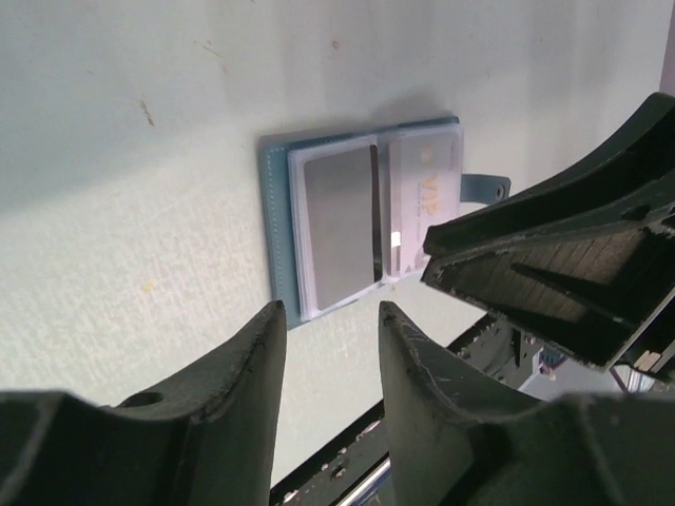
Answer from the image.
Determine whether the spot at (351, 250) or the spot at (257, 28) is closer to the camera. The spot at (257, 28)
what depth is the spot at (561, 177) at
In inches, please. 8.2 inches
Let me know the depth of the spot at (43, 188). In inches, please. 6.5 inches
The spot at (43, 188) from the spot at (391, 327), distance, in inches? 5.5 inches
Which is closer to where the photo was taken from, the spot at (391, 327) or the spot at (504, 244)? The spot at (391, 327)
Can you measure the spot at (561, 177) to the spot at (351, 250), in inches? 4.5 inches
